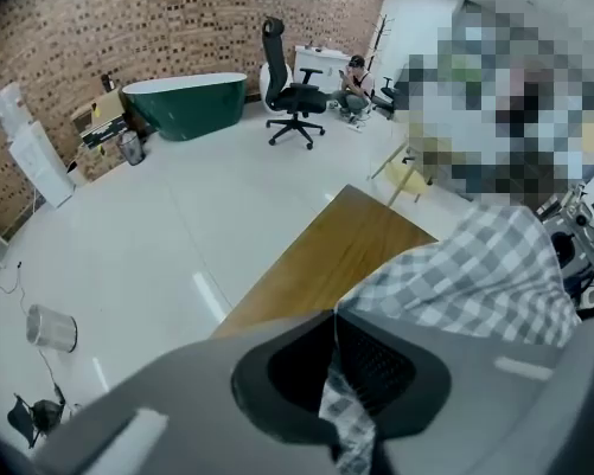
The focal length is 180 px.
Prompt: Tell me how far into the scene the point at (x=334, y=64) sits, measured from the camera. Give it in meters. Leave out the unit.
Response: 2.12

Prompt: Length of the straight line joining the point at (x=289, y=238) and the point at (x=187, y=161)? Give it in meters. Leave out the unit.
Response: 1.28

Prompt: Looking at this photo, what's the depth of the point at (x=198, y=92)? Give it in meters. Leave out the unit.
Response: 1.38

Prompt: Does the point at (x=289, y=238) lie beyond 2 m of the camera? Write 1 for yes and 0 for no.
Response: 0

